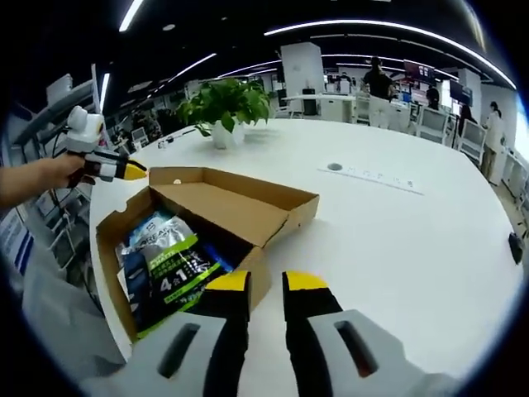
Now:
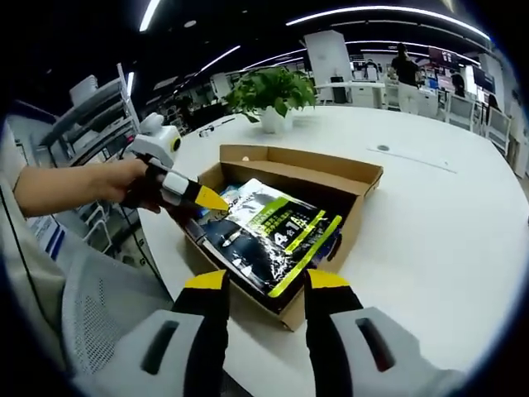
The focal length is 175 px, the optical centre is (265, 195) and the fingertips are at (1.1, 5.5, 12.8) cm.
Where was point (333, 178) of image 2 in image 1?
[260, 207]
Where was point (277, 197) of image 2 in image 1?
[184, 237]
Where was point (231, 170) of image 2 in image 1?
[156, 196]
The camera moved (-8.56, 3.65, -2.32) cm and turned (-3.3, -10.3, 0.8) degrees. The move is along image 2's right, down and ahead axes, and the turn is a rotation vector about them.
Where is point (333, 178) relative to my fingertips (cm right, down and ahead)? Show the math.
Same point in image 1: (260, 207)
Lens distortion: too large to triangulate
Depth ≈ 32.4 cm
Right of the camera ≈ 13.3 cm
Down from the camera ≈ -3.4 cm
Offset = (right, down, depth) - fingertips = (13.3, -3.4, 32.4) - (1.1, 5.5, 12.8) = (12.2, -8.9, 19.6) cm
Between the fingers? no
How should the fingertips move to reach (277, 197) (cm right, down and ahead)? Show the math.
Same point in image 1: (184, 237)
Lens distortion: too large to triangulate
Depth ≈ 23.9 cm
Right of the camera = (x - centre x) · depth / focal length = (277 - 265) · 23.9 / 175 = 1.6 cm
Down from the camera = (y - centre y) · depth / focal length = (197 - 195) · 23.9 / 175 = 0.3 cm
Offset = (right, down, depth) - fingertips = (1.6, 0.3, 23.9) - (1.1, 5.5, 12.8) = (0.5, -5.2, 11.1) cm
Between the fingers? no
